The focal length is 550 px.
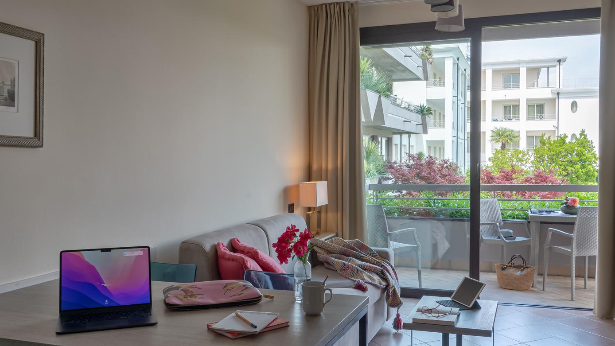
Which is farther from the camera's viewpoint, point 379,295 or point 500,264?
point 500,264

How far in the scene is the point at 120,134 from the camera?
9.44 ft

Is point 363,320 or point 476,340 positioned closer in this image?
point 363,320

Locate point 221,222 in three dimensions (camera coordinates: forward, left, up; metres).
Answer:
(3.86, 0.61, -0.35)

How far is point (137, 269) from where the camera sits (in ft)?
6.31

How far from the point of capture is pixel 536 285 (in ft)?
19.0

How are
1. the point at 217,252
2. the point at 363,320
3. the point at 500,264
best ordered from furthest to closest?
the point at 500,264 > the point at 217,252 > the point at 363,320

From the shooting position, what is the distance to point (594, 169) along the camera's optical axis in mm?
6852

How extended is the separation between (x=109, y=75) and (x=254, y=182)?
5.82 feet

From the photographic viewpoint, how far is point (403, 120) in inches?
214

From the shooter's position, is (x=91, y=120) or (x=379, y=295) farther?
(x=379, y=295)

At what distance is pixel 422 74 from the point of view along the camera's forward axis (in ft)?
17.6

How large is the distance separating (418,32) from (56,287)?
13.4ft

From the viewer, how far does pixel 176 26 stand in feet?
11.0

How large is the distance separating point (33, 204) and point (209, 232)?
1307 mm

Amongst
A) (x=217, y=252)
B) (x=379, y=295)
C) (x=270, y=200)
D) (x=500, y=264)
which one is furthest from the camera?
(x=500, y=264)

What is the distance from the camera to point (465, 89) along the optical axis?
5182mm

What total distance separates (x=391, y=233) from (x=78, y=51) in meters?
3.66

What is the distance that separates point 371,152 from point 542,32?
83.4 inches

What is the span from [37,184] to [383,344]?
2547mm

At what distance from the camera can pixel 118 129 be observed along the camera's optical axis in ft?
9.38

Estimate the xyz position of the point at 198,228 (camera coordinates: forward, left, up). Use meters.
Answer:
(3.58, 0.71, -0.36)

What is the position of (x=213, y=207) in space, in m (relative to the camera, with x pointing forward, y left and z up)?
(3.77, 0.64, -0.23)
